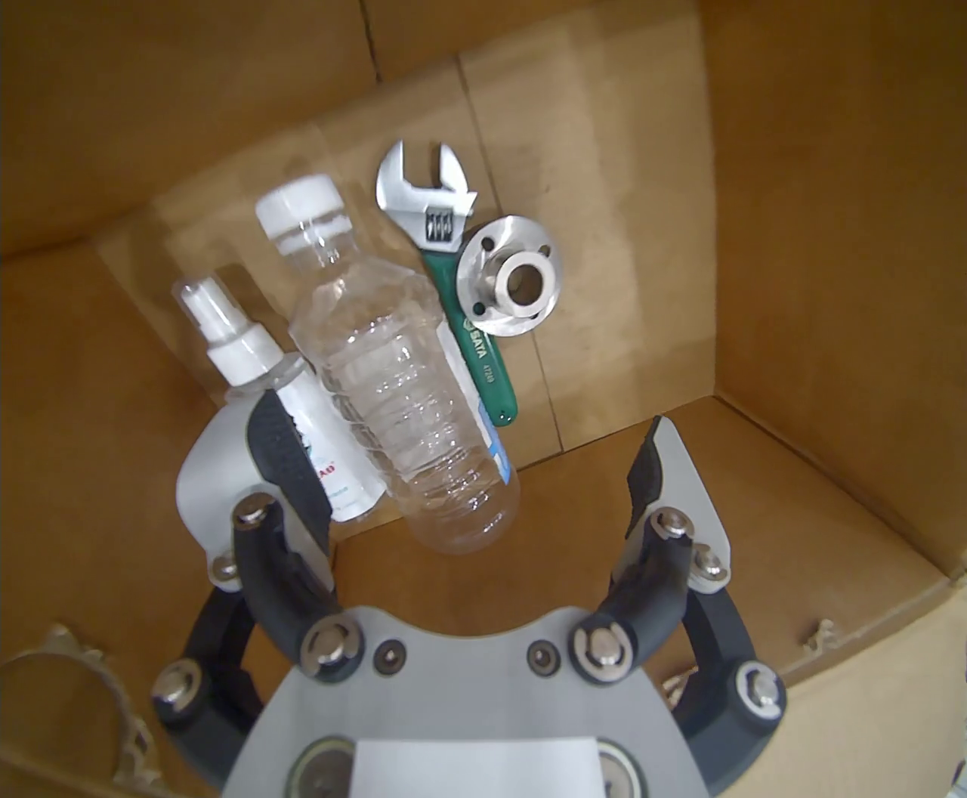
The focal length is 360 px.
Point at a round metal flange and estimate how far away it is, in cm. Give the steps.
Pixel: (508, 270)
Edges: (500, 218), (517, 335)
Apparent span = √((517 − 500)² + (335 − 218)²) = 118 px
Real span ≈ 5.6 cm
Depth = focal length × real span / apparent span = 360 × 5.6 / 118 = 17.1 cm
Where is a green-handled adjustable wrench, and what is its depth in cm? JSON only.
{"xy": [434, 217], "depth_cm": 16.6}
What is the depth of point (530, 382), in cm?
22.8
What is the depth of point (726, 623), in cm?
7.1
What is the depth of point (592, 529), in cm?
20.3
